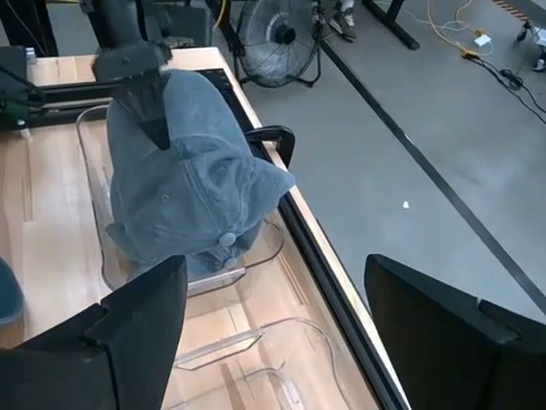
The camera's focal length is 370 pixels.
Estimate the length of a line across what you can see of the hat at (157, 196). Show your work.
Real size: about 18.6 cm
Endpoints: (111, 237), (238, 126)
Size in pixels = sqrt((238 - 111)^2 + (237 - 126)^2) = 169 px
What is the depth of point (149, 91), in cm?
34.6
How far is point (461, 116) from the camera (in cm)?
228.8
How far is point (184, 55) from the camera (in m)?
0.708
